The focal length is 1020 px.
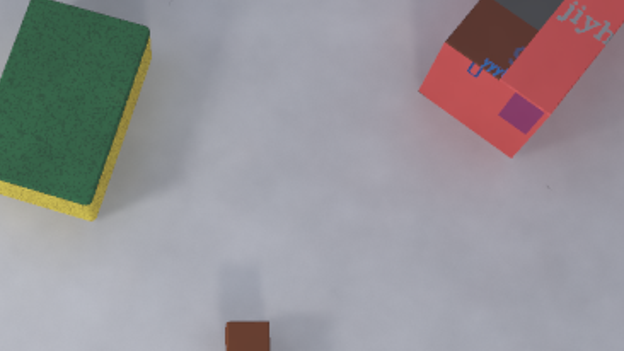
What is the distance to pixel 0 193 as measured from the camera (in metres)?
0.58

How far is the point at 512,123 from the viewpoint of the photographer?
0.60 metres

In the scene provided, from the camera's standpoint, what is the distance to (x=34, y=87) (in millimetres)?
572

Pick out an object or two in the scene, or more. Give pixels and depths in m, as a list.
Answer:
- sponge (62, 108): 0.570 m

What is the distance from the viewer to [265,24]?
64.3cm

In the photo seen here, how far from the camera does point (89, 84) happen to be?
1.893ft

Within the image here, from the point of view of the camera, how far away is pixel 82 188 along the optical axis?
55.6 centimetres
